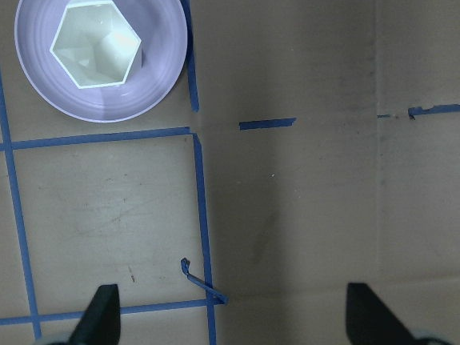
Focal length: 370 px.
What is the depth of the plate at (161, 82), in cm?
43.1
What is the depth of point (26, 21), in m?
0.432
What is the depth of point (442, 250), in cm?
51.8
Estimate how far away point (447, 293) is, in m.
0.528
